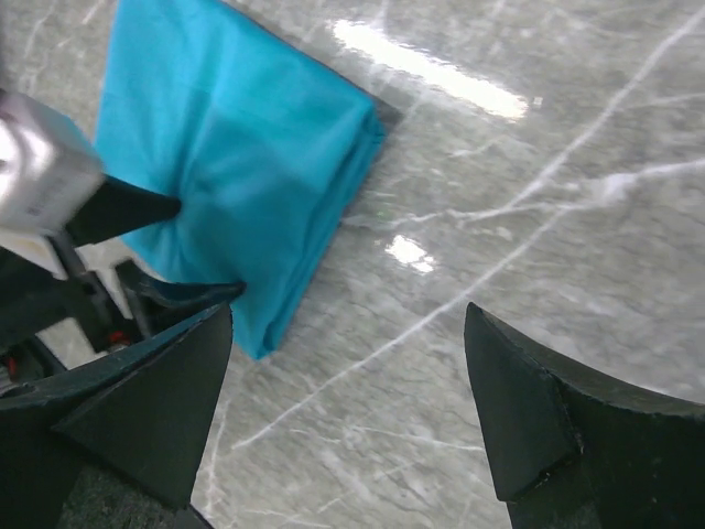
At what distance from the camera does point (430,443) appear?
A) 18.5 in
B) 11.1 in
B

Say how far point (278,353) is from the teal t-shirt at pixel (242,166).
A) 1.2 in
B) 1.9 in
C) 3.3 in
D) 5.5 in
D

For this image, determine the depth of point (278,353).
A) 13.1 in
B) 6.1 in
A

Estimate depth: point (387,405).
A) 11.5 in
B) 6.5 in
A

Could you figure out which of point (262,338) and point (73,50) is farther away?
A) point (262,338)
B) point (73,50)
B

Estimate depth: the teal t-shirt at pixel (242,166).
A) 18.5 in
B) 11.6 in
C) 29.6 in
B

